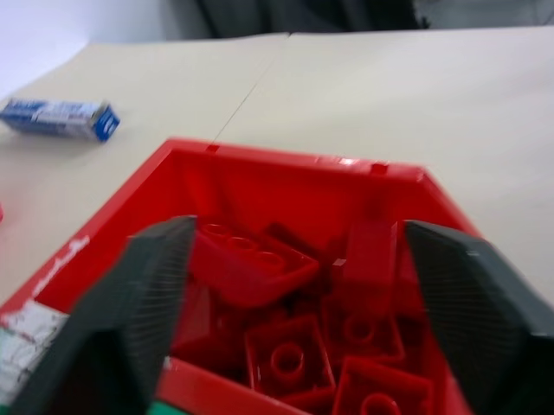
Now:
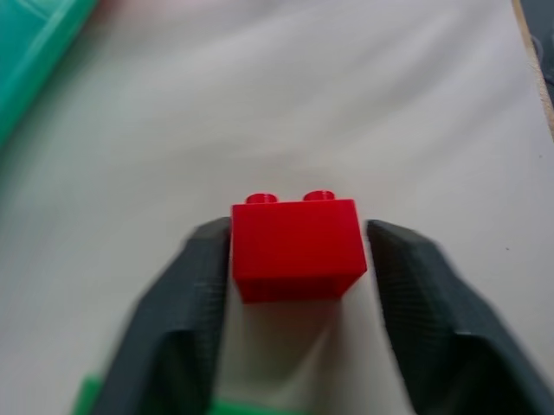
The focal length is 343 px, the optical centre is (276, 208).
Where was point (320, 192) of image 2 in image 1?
moved
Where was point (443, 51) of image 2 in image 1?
out of view
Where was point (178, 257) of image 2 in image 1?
on the gripper
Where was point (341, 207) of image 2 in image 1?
moved
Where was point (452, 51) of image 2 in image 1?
out of view
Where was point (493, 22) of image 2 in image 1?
out of view
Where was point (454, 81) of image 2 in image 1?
out of view
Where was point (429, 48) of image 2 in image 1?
out of view
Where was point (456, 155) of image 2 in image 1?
out of view
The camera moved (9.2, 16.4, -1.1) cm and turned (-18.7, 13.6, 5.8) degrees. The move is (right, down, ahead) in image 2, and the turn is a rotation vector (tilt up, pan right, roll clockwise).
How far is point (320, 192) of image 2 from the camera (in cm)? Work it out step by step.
Same point in image 1: it moved, so can't triangulate
Depth by eye ~ 10.4 cm
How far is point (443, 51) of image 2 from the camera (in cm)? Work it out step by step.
Same point in image 1: out of view, so can't triangulate
Depth by eye ~ 15.1 cm
